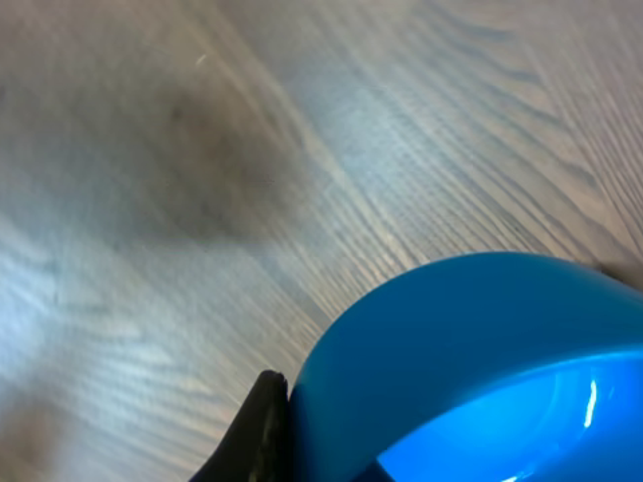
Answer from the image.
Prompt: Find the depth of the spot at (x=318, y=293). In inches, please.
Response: 10.9in

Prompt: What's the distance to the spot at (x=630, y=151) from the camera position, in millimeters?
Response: 291mm

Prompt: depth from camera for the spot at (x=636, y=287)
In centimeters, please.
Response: 32.6cm

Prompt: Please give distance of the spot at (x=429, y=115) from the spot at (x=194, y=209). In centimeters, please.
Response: 14.7cm

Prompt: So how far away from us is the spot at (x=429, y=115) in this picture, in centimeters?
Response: 25.8cm

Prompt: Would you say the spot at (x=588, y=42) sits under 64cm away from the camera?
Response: Yes

